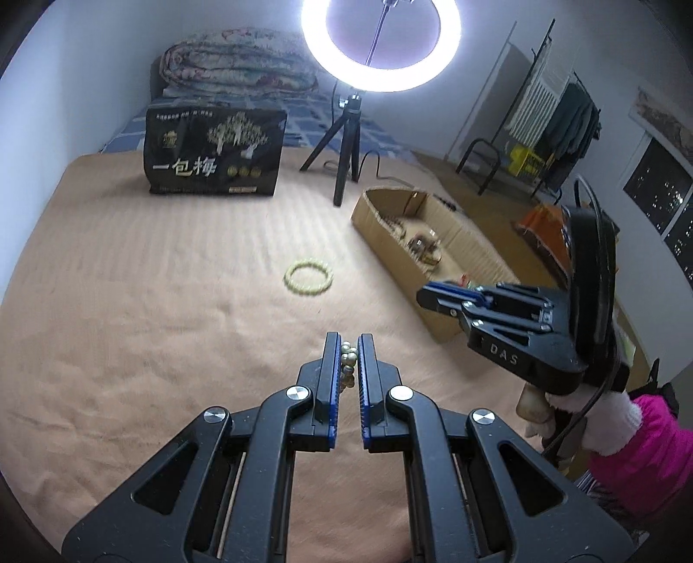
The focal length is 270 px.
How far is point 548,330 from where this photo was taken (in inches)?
5.34

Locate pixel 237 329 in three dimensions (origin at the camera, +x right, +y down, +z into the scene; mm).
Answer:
(-117, 59, 262)

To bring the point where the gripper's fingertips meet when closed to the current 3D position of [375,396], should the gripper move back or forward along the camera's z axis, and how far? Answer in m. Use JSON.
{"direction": "back", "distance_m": 0.053}

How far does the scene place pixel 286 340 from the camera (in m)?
0.274

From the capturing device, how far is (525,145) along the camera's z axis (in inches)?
66.17

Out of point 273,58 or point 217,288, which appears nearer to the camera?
point 217,288

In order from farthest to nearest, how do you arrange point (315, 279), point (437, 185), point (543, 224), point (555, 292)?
1. point (543, 224)
2. point (437, 185)
3. point (315, 279)
4. point (555, 292)

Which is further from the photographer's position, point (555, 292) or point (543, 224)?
point (543, 224)

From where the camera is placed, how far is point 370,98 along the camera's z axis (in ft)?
5.036

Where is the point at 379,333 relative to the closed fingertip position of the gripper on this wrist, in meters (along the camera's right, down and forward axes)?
(0.039, 0.038, 0.187)

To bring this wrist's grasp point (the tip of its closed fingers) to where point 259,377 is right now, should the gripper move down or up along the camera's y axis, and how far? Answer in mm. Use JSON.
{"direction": "down", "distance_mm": 67}

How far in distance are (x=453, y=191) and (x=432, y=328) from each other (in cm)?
155.8

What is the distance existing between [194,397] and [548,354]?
0.922 feet

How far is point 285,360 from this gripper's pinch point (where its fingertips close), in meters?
0.153

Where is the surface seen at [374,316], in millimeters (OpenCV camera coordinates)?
(34, 54, 331)

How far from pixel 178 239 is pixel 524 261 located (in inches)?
65.00

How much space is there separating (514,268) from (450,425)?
57.31 inches

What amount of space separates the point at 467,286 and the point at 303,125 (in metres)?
0.708

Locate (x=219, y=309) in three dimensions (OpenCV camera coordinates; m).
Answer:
(-0.142, 0.040, 0.270)

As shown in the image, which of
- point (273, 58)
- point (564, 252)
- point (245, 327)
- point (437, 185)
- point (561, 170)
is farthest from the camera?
point (561, 170)

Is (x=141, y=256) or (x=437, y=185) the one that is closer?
(x=141, y=256)

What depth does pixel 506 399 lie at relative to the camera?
0.986 ft

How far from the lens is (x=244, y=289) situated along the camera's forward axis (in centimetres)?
29.9

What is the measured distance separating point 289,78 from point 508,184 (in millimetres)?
2422

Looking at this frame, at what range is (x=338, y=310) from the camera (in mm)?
321

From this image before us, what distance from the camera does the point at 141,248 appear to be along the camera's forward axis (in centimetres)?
28.0

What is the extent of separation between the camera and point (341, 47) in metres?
0.308
